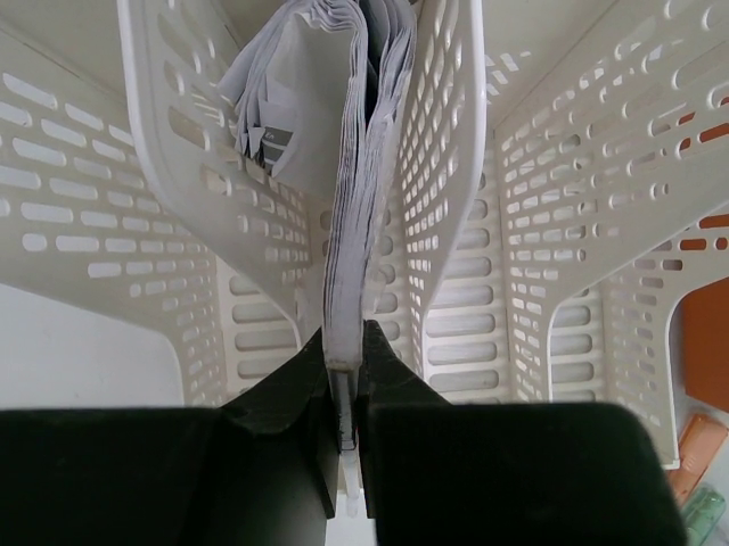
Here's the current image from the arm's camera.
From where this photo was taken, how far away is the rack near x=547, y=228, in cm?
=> 27.8 centimeters
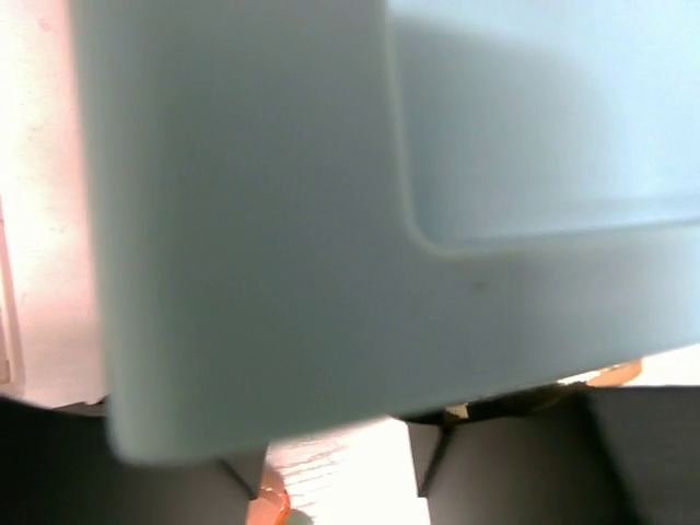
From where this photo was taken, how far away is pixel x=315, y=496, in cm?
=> 16.7 centimeters
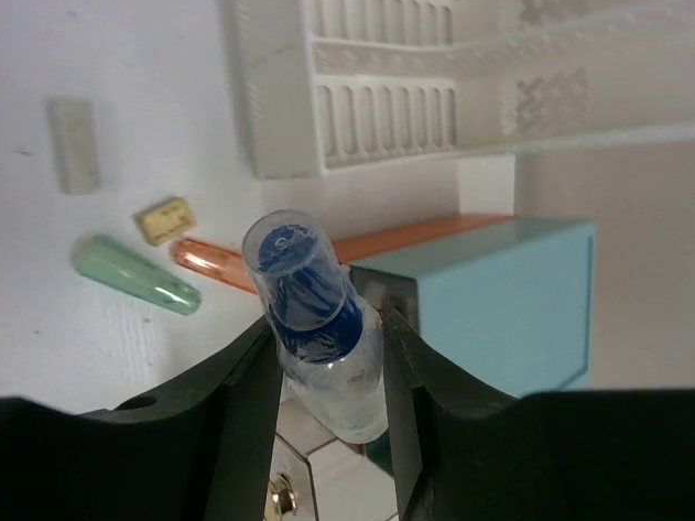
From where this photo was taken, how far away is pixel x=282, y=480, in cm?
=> 25.4 centimeters
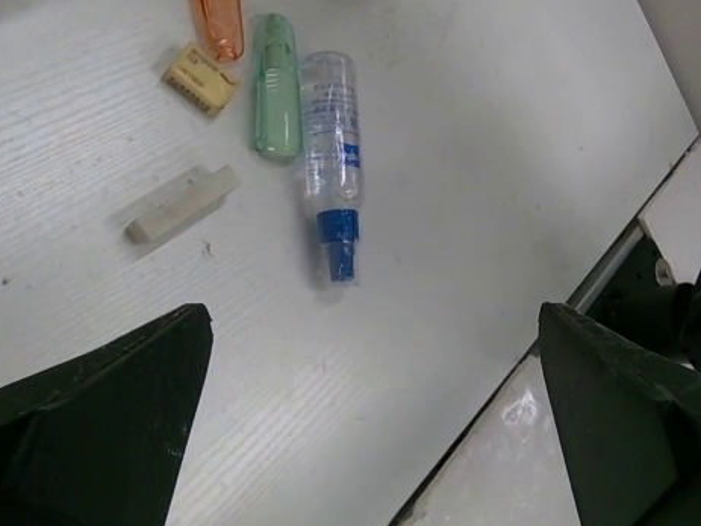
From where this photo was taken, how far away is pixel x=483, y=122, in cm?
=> 43.6 centimeters
